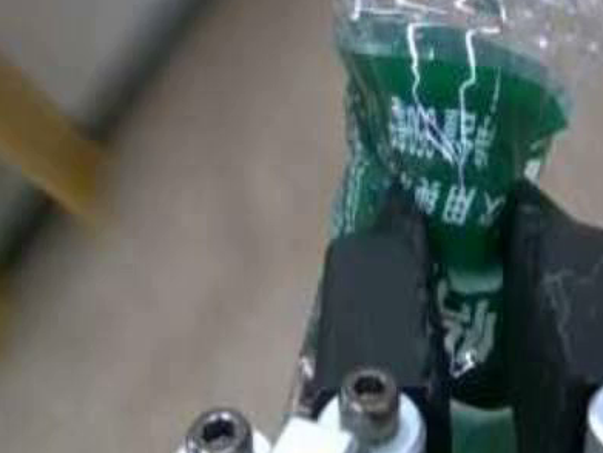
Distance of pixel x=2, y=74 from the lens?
The distance between the lens and pixel x=2, y=74 is 1573 millimeters.
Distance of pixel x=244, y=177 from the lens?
The distance between the lens and pixel x=244, y=177 is 1011 millimeters.
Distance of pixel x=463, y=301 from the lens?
The distance between the lens and pixel x=463, y=301 is 119 millimeters.
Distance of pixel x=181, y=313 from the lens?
The distance between the lens and pixel x=181, y=313 is 992 millimeters.
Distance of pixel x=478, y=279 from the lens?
The distance between the lens and pixel x=478, y=279 is 119 millimeters.
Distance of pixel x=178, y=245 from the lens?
The distance between the lens and pixel x=178, y=245 is 1077 millimeters.
